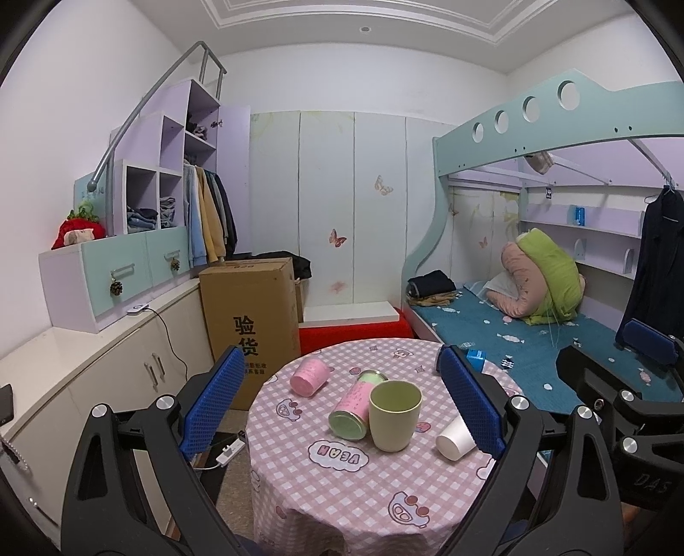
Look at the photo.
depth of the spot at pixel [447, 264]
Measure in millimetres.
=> approximately 2015 millimetres
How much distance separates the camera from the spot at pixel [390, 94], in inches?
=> approximately 67.1 inches
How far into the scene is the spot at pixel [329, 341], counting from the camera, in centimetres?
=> approximately 161.3 centimetres
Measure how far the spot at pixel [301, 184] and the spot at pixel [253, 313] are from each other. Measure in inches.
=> approximately 40.6 inches
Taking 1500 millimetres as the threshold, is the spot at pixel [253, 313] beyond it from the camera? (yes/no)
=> no
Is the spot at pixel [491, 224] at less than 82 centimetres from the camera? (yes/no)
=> no
